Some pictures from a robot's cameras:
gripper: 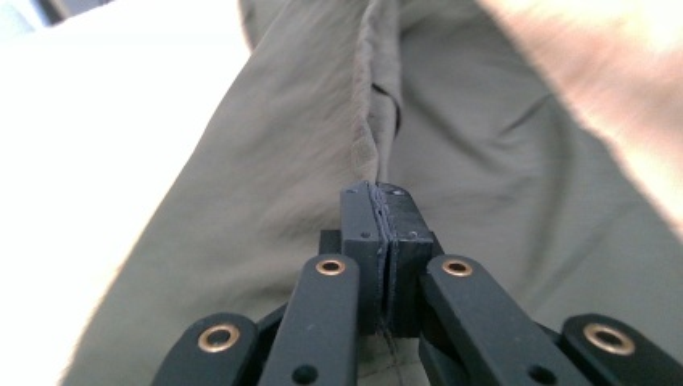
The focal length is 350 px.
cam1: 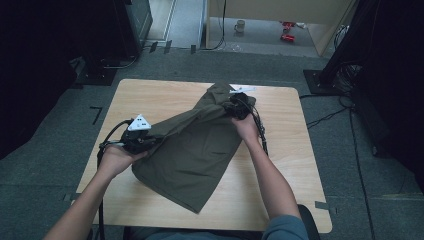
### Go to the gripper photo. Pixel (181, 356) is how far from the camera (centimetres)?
5.5

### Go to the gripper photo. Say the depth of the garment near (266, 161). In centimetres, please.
23.8

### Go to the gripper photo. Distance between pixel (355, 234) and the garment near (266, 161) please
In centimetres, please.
16.5

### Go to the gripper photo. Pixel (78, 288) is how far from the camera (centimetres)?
19.4

